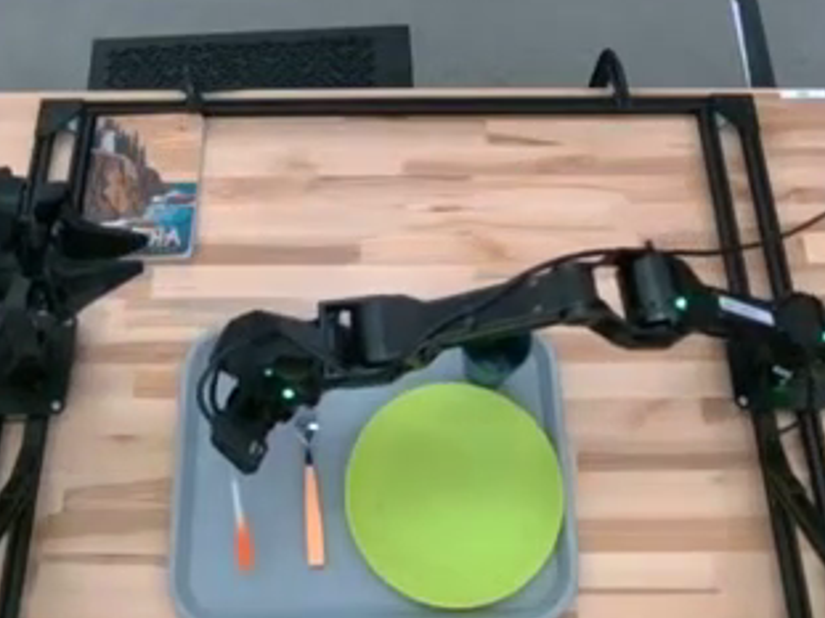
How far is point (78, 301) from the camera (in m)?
0.70
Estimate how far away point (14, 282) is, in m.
0.65
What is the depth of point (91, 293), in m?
0.70
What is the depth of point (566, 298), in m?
0.72
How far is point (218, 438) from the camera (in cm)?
80.2
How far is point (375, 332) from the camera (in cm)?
77.6
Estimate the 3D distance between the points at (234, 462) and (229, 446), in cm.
2.1
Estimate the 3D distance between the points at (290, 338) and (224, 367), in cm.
11.0
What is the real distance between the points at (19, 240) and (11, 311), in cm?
9.2
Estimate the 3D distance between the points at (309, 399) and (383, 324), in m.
0.13
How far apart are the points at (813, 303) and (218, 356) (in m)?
0.63
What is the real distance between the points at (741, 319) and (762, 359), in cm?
12.0
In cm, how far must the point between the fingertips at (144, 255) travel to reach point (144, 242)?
1.7
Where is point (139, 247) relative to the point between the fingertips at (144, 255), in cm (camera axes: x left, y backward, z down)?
0.9, -1.5, -0.6
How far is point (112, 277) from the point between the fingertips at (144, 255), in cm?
3.6
